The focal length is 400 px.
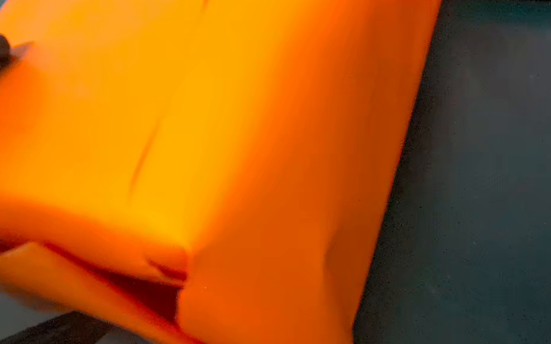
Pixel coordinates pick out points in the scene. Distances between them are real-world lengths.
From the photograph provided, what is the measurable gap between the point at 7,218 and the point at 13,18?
0.077 m

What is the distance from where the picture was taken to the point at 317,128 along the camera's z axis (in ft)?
0.290

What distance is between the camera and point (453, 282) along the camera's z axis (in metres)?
0.110

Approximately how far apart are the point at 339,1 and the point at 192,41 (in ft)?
0.113

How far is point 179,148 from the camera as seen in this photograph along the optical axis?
75mm

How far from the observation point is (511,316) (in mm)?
99

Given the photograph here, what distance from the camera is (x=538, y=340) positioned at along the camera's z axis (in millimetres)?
94

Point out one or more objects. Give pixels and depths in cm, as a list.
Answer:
- paper (142, 84): 8.8 cm

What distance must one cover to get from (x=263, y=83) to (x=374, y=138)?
0.041 metres

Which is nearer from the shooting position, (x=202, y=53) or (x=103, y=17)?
(x=202, y=53)

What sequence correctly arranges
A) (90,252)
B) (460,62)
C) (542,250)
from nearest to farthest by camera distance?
(90,252), (542,250), (460,62)

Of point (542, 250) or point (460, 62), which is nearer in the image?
point (542, 250)

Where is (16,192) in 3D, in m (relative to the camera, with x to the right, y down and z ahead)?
(-0.052, 0.004, 0.084)

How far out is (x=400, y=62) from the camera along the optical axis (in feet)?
0.396

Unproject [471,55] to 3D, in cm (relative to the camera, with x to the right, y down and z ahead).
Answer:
(7.4, -4.0, 15.0)

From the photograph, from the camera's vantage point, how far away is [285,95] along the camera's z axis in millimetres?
83

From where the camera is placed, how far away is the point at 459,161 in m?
0.129

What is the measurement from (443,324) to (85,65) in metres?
0.112
